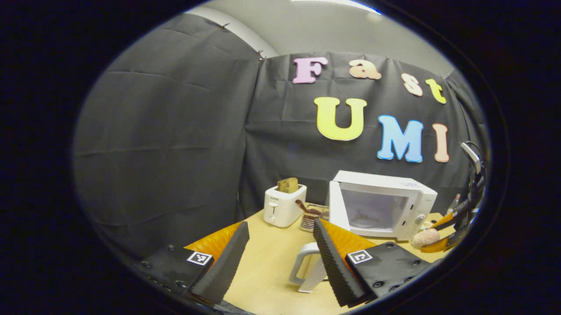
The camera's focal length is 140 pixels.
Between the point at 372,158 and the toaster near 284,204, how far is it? Looks like 0.655 m.
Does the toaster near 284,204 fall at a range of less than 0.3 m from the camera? no
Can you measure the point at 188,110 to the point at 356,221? Approximately 1.013 m.
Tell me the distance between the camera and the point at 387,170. 0.724 m or so.
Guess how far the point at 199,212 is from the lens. Around 0.687 m.
